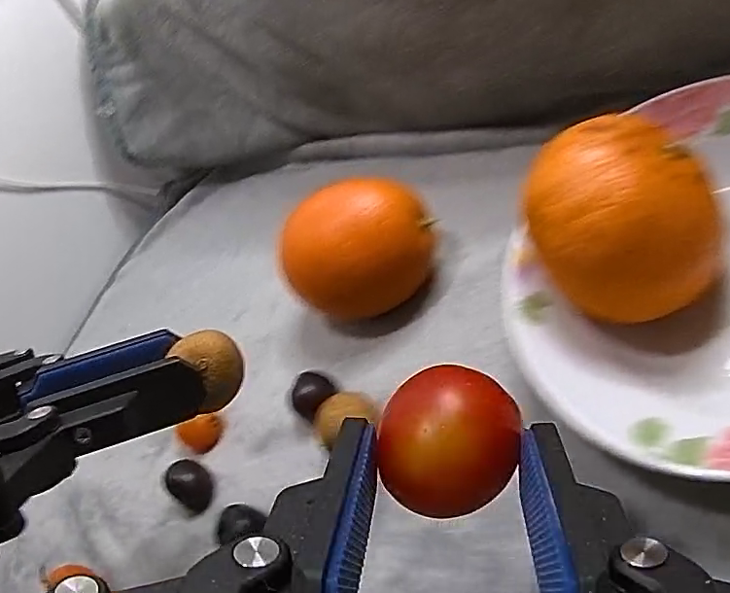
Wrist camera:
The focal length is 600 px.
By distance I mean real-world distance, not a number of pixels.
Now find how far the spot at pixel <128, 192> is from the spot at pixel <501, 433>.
0.493 meters.
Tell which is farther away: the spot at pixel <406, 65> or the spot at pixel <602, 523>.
The spot at pixel <406, 65>.
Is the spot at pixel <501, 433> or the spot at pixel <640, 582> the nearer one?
The spot at pixel <640, 582>.
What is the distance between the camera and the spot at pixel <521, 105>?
0.303 meters.
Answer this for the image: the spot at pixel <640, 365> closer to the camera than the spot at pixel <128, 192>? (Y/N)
Y.
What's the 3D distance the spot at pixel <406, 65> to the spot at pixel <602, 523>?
0.279 meters.
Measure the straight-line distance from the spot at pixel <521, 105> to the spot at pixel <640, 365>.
0.173 meters.
